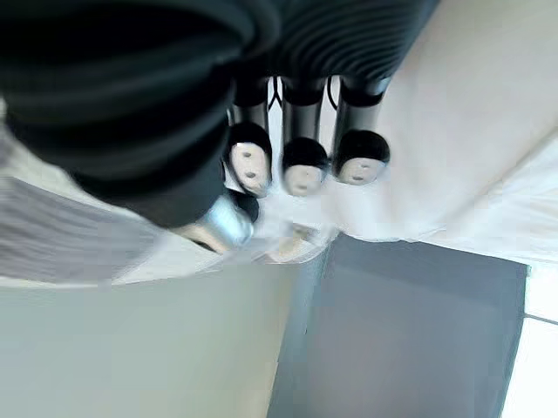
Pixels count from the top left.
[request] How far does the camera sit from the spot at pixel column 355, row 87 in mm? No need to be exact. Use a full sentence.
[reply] The distance between the lens and the spot at pixel column 355, row 87 is 93 millimeters.
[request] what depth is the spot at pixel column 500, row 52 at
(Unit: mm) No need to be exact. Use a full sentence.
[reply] The estimated depth of the spot at pixel column 500, row 52 from the camera is 182 millimeters.
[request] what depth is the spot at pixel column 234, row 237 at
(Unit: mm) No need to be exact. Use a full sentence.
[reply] The picture puts the spot at pixel column 234, row 237 at a depth of 112 millimeters.
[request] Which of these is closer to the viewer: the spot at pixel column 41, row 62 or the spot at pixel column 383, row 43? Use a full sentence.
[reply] Between the spot at pixel column 41, row 62 and the spot at pixel column 383, row 43, the one that comes first in depth is the spot at pixel column 41, row 62.
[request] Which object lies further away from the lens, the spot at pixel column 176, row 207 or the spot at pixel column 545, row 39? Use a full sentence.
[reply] Of the pair the spot at pixel column 176, row 207 and the spot at pixel column 545, row 39, the one farther out is the spot at pixel column 545, row 39.
